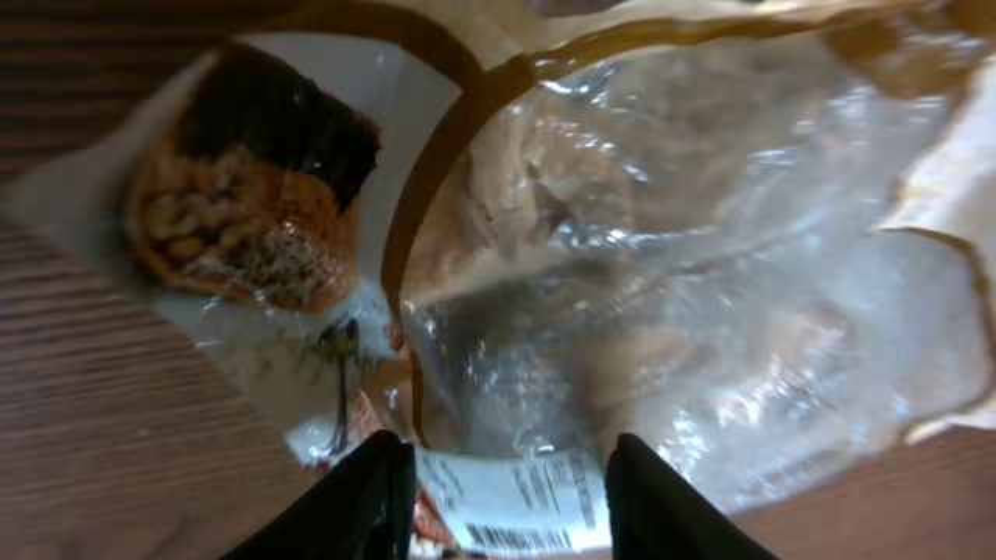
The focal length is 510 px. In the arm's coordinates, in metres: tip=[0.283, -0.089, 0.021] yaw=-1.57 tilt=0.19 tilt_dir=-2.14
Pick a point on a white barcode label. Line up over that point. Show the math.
White barcode label: pixel (523, 507)
Spot straight below the gripper: (493, 454)
Error right in the picture ≈ 0.006 m
Error up in the picture ≈ -0.016 m
Picture right, in the arm's axes = (cos(yaw), sin(yaw)) = (cos(-1.57), sin(-1.57)) = (0.001, -1.000)
Picture up, in the arm's axes = (-sin(yaw), cos(yaw)) = (1.000, 0.001)
Move = error right × picture right + error up × picture up = 0.006 × (0.001, -1.000) + (-0.016) × (1.000, 0.001) = (-0.016, -0.006) m
Target = tip + move = (0.283, -0.089) + (-0.016, -0.006) = (0.267, -0.095) m
Distance to move = √((-0.016)² + (-0.006)²) = 0.017 m
Lined up already (within 0.02 m)? 0.017 < 0.02, so yes
